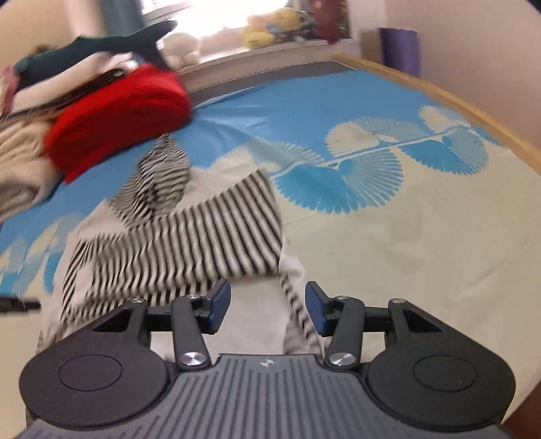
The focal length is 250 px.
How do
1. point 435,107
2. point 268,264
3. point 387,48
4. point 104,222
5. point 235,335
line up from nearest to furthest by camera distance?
point 235,335
point 268,264
point 104,222
point 435,107
point 387,48

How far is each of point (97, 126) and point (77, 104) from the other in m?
0.154

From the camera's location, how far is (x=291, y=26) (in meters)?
1.102

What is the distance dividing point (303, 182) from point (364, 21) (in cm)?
142.2

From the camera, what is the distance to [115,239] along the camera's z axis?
43.8cm

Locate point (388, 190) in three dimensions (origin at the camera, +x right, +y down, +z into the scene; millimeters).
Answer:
(205, -68, 409)

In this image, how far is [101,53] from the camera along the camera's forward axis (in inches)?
24.27

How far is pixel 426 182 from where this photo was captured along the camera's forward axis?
0.407m

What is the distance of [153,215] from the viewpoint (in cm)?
47.7

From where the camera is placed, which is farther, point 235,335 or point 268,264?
point 268,264

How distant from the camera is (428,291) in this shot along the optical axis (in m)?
0.275

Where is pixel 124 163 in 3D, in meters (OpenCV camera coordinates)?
(-0.478, -0.213, 0.699)

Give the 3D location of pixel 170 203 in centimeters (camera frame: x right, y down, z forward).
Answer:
(-21.0, -5.5, 49.1)

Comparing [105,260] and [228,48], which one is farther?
[228,48]

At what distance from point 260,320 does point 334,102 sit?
690 mm

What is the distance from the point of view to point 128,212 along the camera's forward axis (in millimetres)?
493

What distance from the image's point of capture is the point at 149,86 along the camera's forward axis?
0.674m

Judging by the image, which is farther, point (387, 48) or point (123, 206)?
point (387, 48)

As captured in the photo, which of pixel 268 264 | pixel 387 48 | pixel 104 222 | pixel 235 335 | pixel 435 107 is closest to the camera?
pixel 235 335

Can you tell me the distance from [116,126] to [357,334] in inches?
36.95

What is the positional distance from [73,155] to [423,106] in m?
1.237

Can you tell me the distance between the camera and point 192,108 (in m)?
0.894

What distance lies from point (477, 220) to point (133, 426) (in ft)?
1.578
